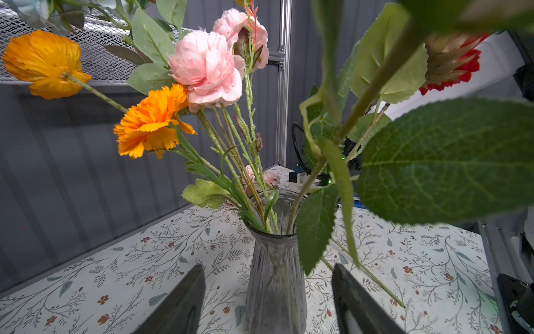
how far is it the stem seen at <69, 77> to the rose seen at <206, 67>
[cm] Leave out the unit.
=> 15.0
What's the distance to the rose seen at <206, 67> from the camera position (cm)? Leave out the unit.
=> 16.2
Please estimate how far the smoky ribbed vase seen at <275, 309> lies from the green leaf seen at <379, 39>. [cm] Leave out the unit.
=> 32.2
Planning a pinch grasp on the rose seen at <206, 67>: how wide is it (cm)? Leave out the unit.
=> 5.6
